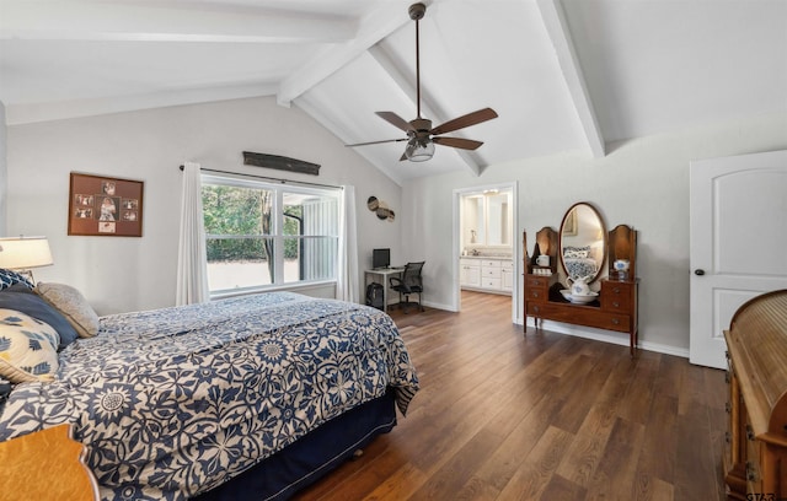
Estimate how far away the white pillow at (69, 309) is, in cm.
162.3
